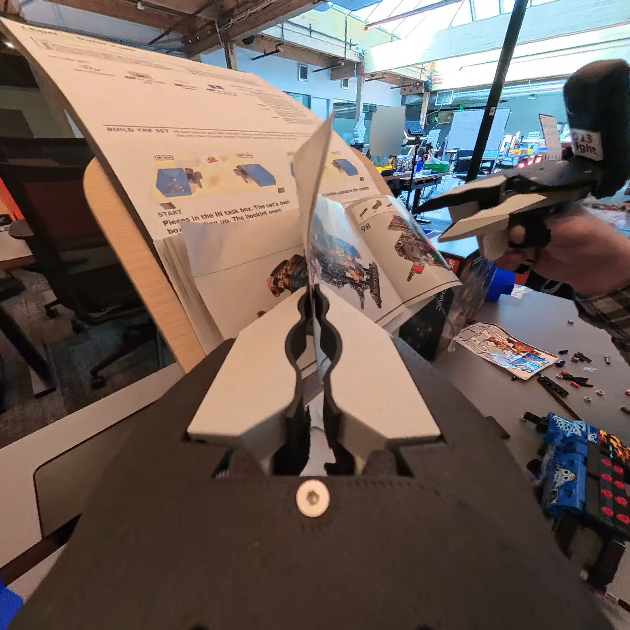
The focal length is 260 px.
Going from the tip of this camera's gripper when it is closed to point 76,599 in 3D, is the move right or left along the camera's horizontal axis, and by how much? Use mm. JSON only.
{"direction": "left", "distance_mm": 35}

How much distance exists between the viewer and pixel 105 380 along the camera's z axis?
1.40 metres

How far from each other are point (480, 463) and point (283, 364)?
2.20 inches

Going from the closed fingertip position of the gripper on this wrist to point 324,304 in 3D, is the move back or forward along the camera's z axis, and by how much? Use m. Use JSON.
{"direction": "back", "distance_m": 0.035}

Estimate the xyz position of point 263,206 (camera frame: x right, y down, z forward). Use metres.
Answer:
(-0.047, -0.099, 0.241)

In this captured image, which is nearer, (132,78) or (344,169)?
(132,78)

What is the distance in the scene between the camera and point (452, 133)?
4.91 metres

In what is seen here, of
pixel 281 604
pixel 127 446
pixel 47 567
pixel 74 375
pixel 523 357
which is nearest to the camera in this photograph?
pixel 281 604

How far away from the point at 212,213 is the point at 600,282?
0.43 m

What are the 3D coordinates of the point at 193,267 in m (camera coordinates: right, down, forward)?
(-0.076, -0.029, 0.165)

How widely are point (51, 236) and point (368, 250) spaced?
3.799 ft

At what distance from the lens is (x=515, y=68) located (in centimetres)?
468.0

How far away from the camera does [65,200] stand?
841mm

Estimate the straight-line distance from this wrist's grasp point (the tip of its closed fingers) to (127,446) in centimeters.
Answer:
11.0

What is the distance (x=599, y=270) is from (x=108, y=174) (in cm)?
47.8

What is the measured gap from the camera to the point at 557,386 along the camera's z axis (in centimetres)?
40.6

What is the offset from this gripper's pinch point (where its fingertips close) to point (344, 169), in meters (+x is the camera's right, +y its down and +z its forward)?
(0.036, -0.165, 0.176)

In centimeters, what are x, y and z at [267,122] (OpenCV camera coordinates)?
(-5.4, -21.6, 29.7)

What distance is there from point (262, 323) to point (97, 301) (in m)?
1.30

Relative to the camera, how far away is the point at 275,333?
0.10 m

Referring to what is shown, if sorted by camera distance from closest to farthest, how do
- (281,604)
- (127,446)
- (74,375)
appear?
(281,604)
(127,446)
(74,375)

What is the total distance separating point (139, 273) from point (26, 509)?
0.32 m

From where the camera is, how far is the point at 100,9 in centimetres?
441.3

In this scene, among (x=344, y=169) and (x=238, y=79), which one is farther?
(x=238, y=79)

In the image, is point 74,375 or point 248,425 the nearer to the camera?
point 248,425

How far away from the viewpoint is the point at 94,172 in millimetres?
178

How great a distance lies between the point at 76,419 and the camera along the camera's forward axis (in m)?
0.37
